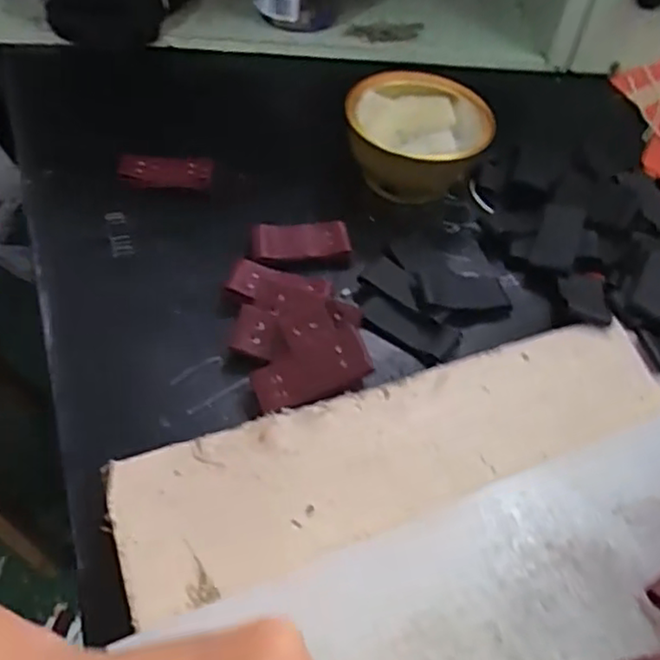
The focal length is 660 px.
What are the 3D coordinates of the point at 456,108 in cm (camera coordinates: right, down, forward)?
(9.4, -16.5, 49.4)

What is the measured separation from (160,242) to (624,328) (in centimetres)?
29.2

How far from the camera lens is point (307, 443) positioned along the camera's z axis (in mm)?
320

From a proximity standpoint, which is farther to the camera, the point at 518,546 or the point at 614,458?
the point at 614,458

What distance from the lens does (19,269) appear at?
57.65 inches

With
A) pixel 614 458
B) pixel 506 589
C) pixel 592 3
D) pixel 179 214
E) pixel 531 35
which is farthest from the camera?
pixel 531 35

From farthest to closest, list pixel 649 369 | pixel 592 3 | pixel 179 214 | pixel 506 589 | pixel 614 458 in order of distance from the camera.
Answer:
1. pixel 592 3
2. pixel 179 214
3. pixel 649 369
4. pixel 614 458
5. pixel 506 589

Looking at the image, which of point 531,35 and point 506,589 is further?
point 531,35

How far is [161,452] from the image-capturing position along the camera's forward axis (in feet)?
1.012

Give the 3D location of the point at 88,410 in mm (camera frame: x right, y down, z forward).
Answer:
(-128, 43, 352)

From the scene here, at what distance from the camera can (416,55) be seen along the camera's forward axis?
2.082ft

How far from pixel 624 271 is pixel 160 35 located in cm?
43.4

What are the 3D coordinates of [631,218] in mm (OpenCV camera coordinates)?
(203, -75, 446)

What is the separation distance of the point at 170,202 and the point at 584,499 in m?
0.323

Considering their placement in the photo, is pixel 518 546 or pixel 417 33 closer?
pixel 518 546

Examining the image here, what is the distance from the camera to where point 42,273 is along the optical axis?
0.418 m

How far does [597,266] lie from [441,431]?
183 mm

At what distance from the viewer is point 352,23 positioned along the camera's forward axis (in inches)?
25.93

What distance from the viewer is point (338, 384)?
34.3 cm

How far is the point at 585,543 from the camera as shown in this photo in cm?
27.3

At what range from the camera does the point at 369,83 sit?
482mm

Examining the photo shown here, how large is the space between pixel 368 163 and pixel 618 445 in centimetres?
25.2

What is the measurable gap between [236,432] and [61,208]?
236 millimetres
